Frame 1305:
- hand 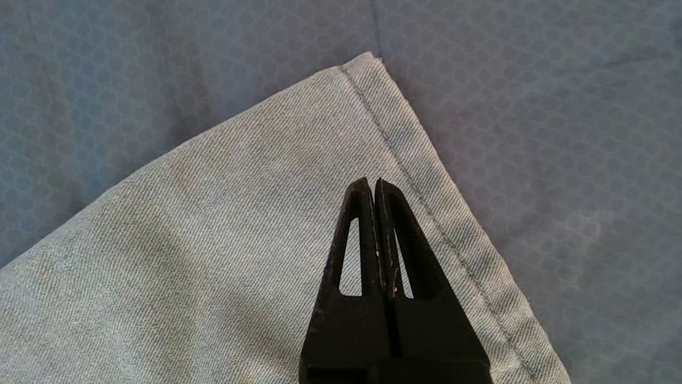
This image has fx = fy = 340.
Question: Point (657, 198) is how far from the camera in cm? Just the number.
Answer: 14.7

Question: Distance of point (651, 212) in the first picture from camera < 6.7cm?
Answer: No.

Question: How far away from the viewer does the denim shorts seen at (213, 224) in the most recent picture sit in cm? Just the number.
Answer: 15.7

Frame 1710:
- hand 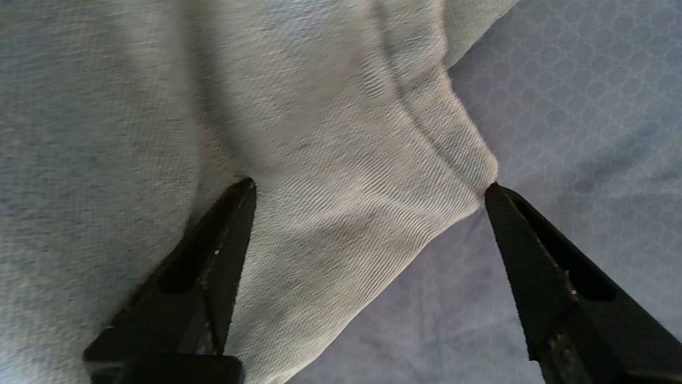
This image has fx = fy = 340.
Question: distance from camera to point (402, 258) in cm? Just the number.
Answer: 12.3

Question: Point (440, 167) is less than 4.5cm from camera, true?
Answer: No.

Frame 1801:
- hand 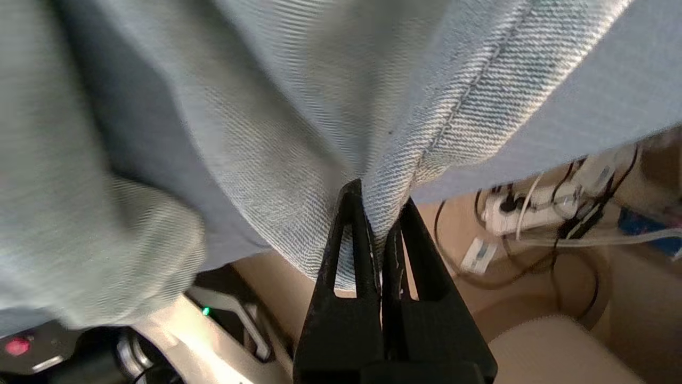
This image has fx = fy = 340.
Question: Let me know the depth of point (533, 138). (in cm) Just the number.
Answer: 20.6

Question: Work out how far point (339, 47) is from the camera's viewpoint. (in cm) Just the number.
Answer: 12.4

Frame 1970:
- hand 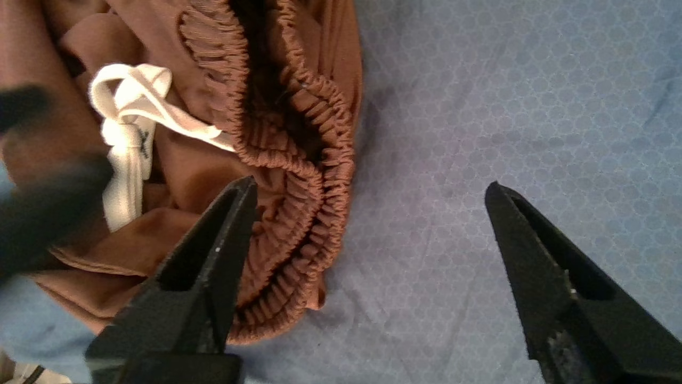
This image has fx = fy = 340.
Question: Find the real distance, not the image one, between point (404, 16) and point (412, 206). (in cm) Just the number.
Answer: 9.1

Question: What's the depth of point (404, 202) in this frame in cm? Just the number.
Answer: 17.3

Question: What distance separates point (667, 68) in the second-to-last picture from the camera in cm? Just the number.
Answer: 17.2

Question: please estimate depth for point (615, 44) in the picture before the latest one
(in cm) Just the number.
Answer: 15.9

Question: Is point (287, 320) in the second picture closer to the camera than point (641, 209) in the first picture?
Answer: Yes.

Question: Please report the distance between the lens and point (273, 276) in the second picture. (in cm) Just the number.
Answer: 11.7

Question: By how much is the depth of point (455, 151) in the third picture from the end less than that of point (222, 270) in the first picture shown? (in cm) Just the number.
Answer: 5.0

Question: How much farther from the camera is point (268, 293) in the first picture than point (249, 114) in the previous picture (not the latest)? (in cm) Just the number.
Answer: 3.8

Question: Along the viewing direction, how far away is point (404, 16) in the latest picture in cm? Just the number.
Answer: 16.2

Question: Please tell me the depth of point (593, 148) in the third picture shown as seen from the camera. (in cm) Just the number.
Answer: 21.9

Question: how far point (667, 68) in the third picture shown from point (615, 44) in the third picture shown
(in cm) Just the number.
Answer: 3.9

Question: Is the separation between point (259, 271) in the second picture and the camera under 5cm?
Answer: No.

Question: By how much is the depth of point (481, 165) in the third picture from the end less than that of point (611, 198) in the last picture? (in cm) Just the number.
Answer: 3.0

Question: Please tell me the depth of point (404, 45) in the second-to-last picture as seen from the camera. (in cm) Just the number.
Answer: 12.7

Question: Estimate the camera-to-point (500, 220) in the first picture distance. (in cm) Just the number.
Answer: 15.7

